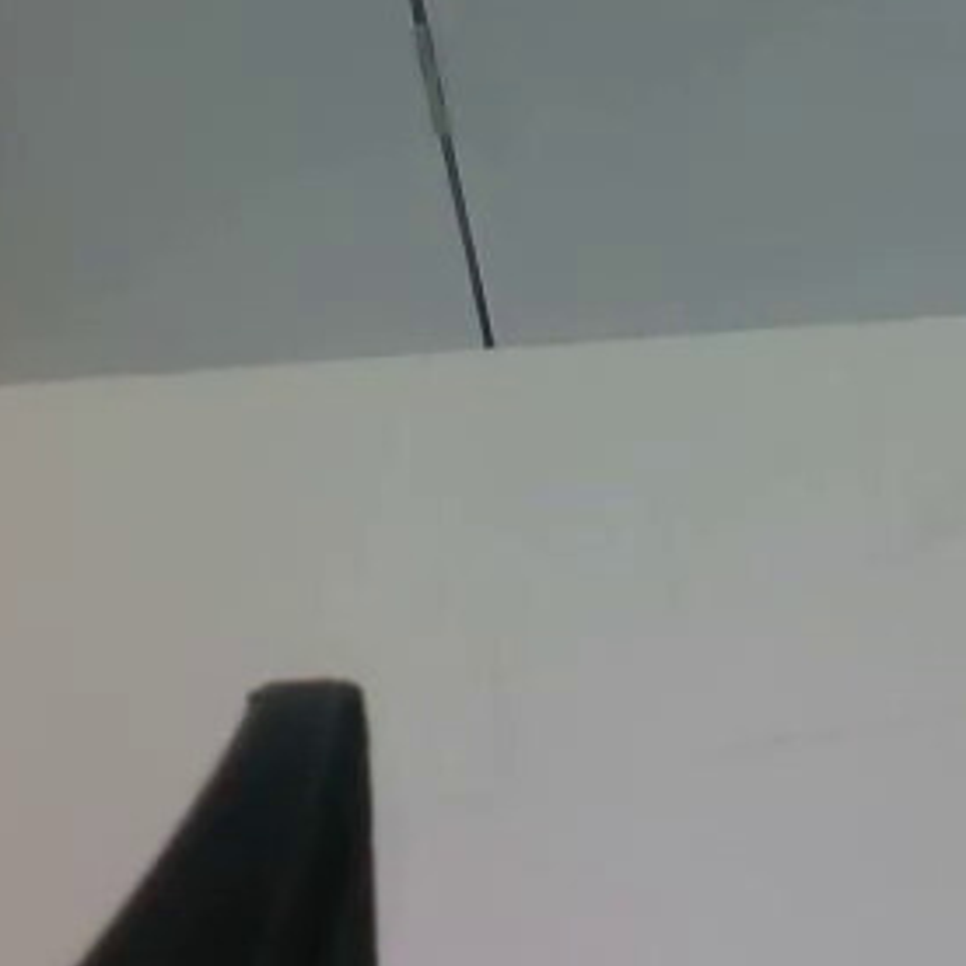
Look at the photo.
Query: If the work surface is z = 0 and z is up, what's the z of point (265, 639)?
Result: 0.0in
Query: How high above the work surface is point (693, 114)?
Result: 4.0in
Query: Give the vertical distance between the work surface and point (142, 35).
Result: 6.1in
